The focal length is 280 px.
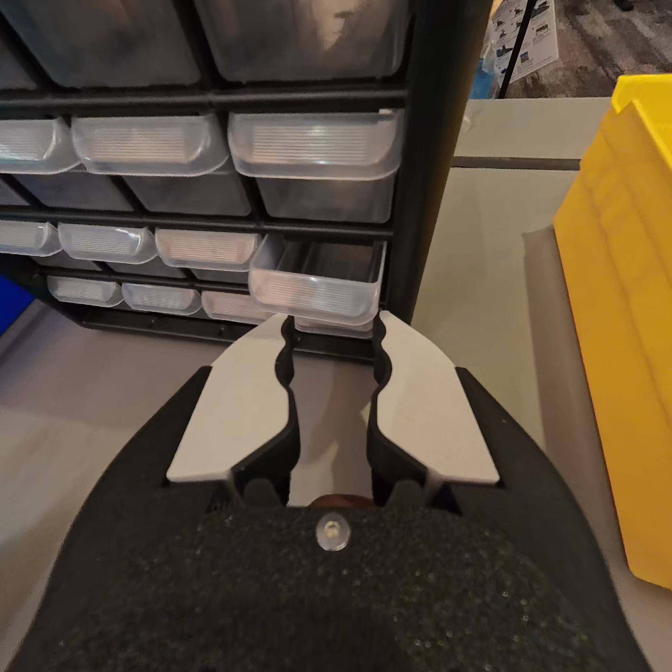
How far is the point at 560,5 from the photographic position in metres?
2.668

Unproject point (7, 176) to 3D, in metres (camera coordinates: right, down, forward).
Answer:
(-0.153, -0.074, 0.132)

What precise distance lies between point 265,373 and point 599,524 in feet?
0.632

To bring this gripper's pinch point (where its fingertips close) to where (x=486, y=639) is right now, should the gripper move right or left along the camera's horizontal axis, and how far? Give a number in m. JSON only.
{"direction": "right", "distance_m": 0.021}

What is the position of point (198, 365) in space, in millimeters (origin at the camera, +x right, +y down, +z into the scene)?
(-107, 23, 220)

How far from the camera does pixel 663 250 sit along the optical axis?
135 millimetres

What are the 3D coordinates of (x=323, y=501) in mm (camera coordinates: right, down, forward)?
(-7, 96, 164)

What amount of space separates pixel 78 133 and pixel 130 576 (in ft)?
0.444

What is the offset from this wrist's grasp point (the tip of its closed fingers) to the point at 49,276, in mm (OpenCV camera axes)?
(-199, -31, 54)

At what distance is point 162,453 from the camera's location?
66 mm

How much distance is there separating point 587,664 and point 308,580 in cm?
3.8

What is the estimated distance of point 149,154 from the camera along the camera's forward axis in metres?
0.095

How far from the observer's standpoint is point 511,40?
152.6 cm

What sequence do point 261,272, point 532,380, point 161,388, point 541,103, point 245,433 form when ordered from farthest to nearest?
1. point 541,103
2. point 161,388
3. point 532,380
4. point 261,272
5. point 245,433

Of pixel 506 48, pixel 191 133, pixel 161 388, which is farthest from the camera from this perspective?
pixel 506 48

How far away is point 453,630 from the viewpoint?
3.9 centimetres

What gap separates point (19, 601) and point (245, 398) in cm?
20.7

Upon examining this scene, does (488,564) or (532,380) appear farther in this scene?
(532,380)

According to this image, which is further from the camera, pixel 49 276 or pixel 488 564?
pixel 49 276

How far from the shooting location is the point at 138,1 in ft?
0.233

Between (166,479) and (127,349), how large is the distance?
220mm

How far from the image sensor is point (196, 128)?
91 mm

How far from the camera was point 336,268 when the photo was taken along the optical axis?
0.139 meters

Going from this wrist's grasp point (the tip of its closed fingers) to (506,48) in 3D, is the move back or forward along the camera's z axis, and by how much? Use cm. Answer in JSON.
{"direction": "forward", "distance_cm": 141.5}

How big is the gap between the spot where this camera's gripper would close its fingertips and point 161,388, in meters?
0.156

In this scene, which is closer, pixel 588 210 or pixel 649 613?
pixel 649 613

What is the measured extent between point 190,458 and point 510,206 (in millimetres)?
343
